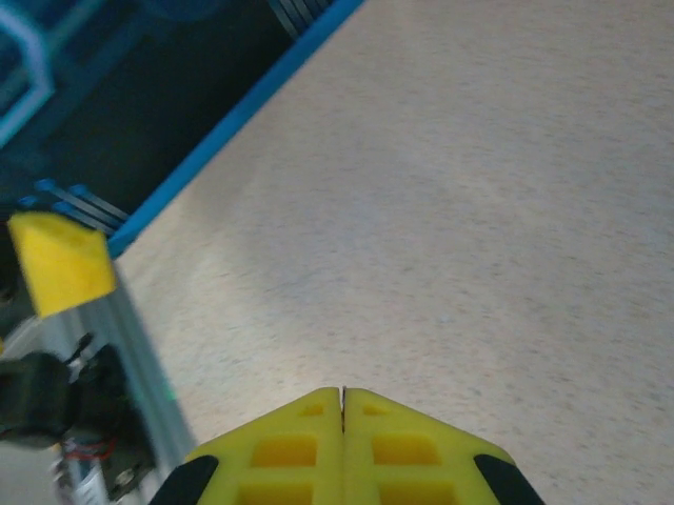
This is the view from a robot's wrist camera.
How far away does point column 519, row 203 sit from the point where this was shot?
15.8 in
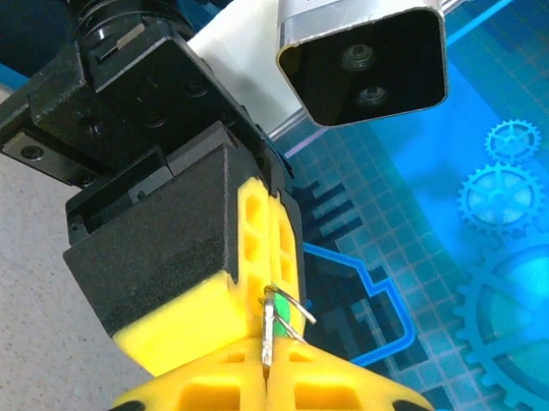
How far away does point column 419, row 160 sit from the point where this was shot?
30.3 in
